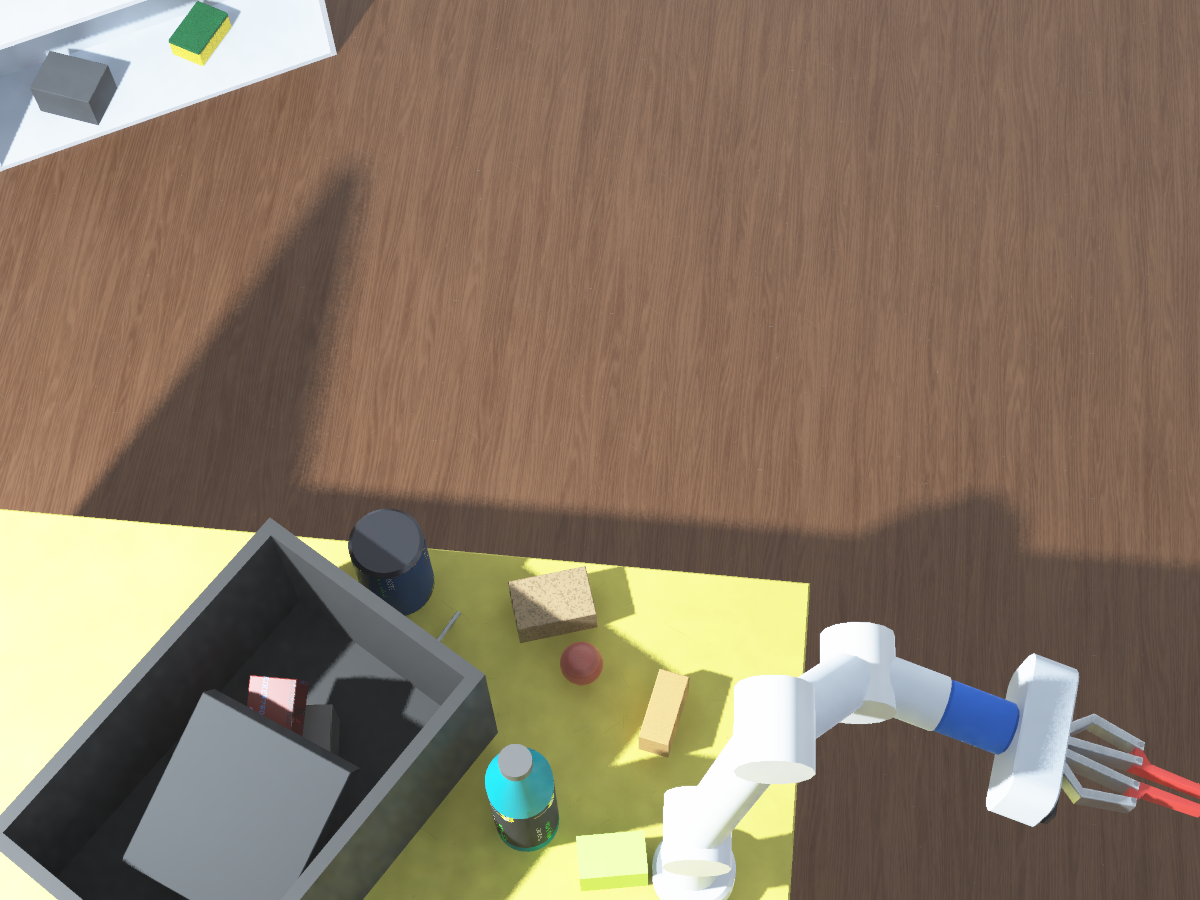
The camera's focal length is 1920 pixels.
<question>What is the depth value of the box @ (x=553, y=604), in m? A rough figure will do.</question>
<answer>Roughly 1.9 meters</answer>
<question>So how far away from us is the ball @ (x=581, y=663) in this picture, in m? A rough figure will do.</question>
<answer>Roughly 1.9 meters</answer>
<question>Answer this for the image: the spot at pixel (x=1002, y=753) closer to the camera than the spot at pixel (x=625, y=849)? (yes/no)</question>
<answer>Yes</answer>
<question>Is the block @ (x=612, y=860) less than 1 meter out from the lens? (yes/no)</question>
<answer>No</answer>
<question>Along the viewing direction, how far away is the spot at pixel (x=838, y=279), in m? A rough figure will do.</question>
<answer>Roughly 2.9 meters</answer>
